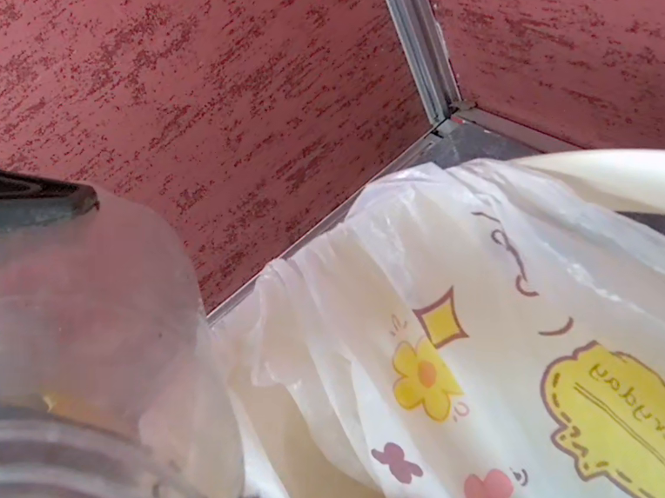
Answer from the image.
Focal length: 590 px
Tell me the distance between the camera and the spot at pixel (641, 370). Answer in centimetres. Answer in a sentence. I'd estimate 24.8 centimetres.
Need to know how much deeper the spot at pixel (651, 133) is than the spot at pixel (12, 3). Answer in centimetres. Tell me briefly. Roughly 9.8 centimetres.
How far off is the spot at pixel (374, 196) from whoever took this picture? Answer in centimetres. Answer in a sentence. The spot at pixel (374, 196) sits about 26.4 centimetres away.
In this photo, does the spot at pixel (327, 262) lie less than 48 centimetres from the point the shot was taken from? Yes or no? Yes
Give the depth of the spot at pixel (469, 300) relative to the camera. Answer in centimetres. Answer in a sentence. The camera is 26.4 centimetres from the spot at pixel (469, 300).
Estimate how far from the lens the spot at pixel (339, 97) is. Answer in centimetres. Answer in a sentence. The spot at pixel (339, 97) sits about 74.5 centimetres away.
From the spot at pixel (327, 262), how far is the spot at pixel (641, 370)? Answer in centimetres. Answer in a sentence. The distance is about 12.0 centimetres.
